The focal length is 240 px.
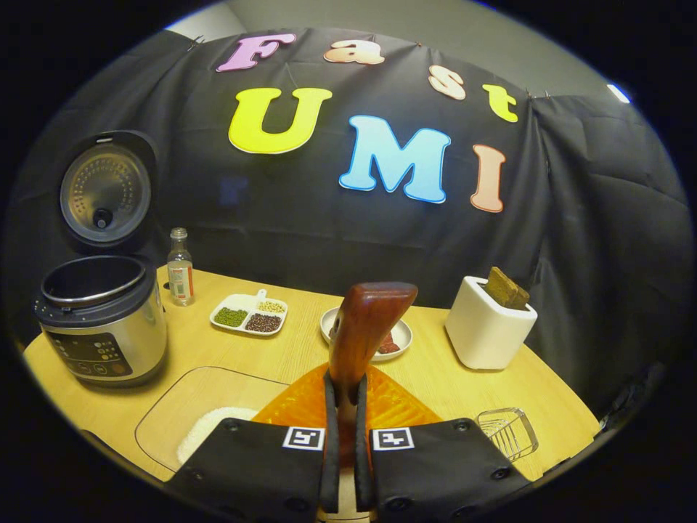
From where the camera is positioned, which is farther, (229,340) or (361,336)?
(229,340)

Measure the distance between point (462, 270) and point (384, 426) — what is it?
34.32 inches

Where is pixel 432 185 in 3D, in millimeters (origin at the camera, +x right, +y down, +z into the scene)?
(291, -299, 736)

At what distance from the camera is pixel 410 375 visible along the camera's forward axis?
0.371m

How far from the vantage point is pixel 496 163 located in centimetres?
74.4

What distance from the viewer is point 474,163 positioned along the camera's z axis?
0.736 metres

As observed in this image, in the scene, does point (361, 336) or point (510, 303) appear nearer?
point (361, 336)

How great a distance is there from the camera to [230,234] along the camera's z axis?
68.1cm

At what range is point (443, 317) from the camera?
630 mm

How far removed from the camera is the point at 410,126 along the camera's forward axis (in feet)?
2.220

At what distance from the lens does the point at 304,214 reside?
0.707m

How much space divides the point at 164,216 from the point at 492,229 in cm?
123.7

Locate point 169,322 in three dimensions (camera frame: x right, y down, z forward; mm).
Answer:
(-384, 148, 374)

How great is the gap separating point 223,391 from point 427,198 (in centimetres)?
81.1

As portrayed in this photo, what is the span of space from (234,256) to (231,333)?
0.375 meters

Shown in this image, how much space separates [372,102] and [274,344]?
879 mm

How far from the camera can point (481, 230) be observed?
801 mm

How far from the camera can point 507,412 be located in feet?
0.800

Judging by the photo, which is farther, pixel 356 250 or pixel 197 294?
pixel 356 250

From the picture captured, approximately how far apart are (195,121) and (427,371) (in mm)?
1072

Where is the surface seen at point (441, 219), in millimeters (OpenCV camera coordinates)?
(327, -168, 771)

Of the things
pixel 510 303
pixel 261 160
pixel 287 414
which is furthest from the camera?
pixel 261 160

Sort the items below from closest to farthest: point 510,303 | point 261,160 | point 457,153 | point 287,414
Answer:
point 287,414 < point 510,303 < point 261,160 < point 457,153
